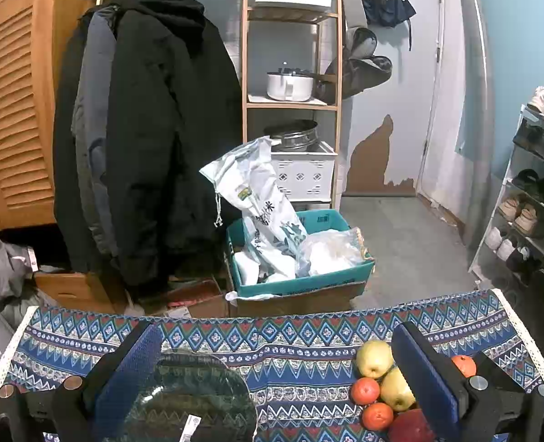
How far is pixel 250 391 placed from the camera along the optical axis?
374 millimetres

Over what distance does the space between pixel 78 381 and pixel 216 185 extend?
1.775 feet

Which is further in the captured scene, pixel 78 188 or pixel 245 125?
pixel 245 125

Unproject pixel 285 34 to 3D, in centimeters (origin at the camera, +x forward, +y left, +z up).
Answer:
(90.4, -5.0, 72.1)

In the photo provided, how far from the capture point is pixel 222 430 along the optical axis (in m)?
0.32

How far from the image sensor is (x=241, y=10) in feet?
2.14

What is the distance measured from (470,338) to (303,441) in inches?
16.24

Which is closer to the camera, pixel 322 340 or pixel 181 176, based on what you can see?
pixel 322 340

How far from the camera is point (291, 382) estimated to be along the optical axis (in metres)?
0.38

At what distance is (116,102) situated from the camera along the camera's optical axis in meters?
0.49

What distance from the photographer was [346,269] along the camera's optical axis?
0.65 m

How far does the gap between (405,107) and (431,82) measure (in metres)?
0.29

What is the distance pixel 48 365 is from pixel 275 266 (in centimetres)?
57.1

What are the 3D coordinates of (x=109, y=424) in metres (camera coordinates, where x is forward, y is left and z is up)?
(0.058, 0.051, -0.061)

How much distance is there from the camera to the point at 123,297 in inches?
35.78

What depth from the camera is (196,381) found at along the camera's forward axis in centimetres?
38.2

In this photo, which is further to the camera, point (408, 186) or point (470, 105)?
point (408, 186)

